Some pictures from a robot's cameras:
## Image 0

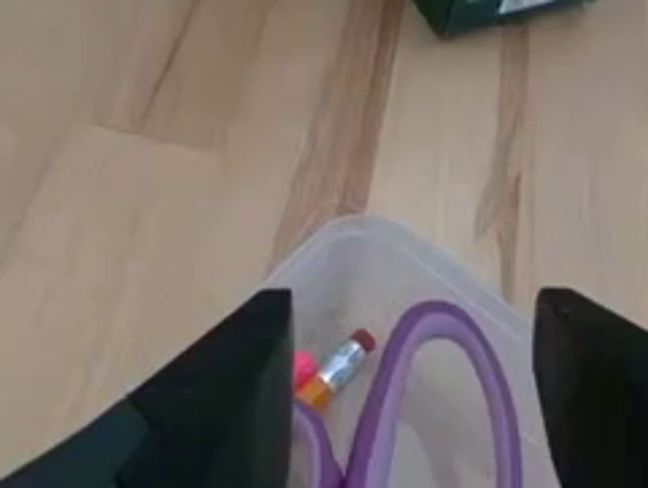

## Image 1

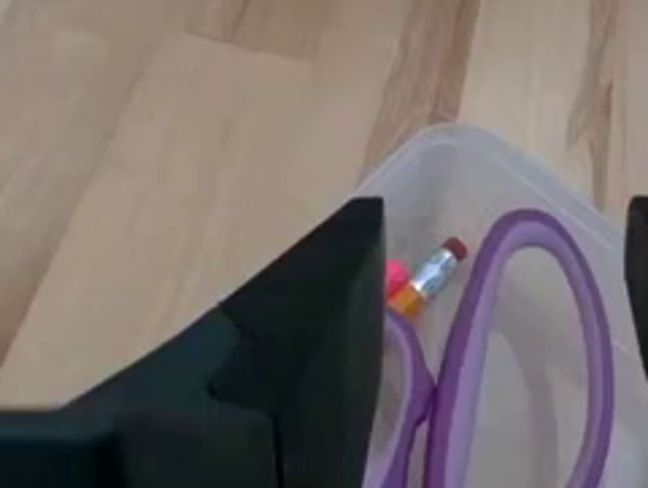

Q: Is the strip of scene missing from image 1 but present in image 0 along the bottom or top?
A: top
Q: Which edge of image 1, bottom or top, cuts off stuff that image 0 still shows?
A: top
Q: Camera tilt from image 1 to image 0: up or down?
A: up
